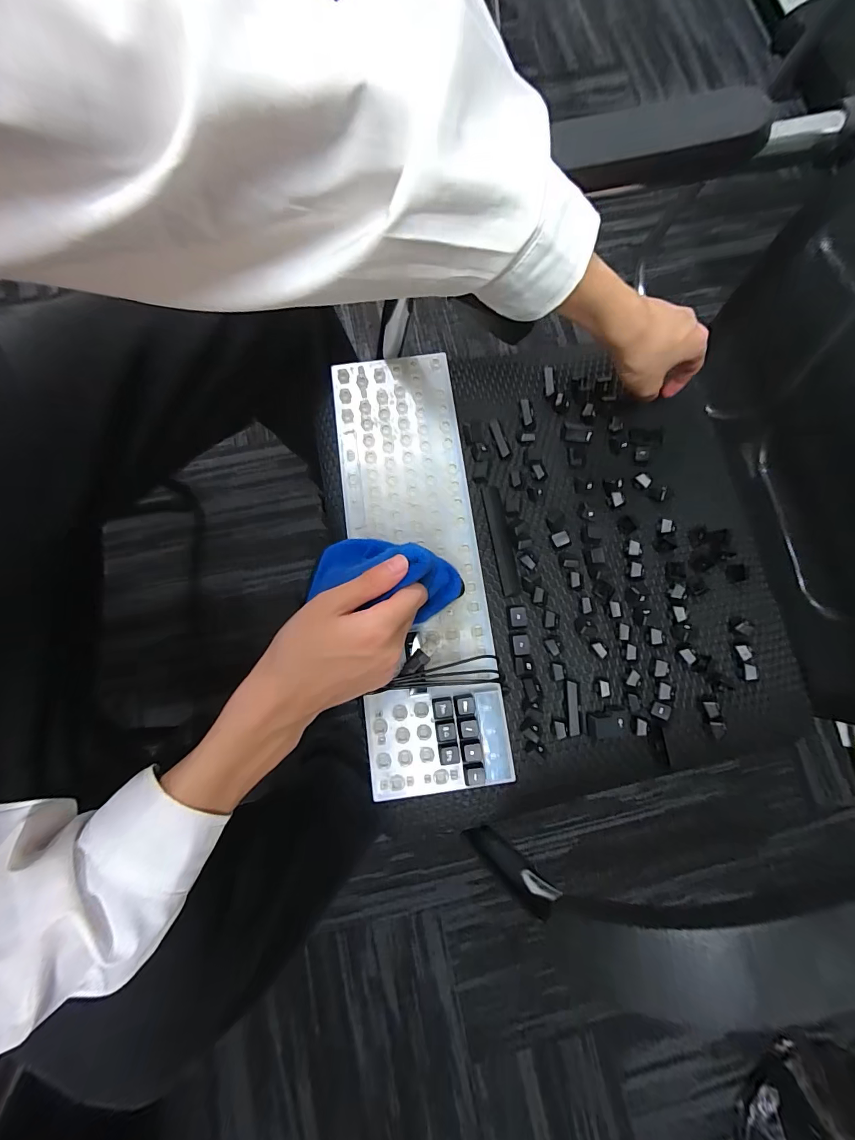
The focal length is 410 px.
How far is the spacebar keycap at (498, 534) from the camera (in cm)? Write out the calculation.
Opposite edges: (489, 485), (514, 597)
Physical size ≈ 11.7 cm
Size in the image = √((514 - 489)² + (597 - 485)²) = 115 px
Depth = focal length × physical size / size in the image = 410 × 11.7 / 115 = 41.7 cm
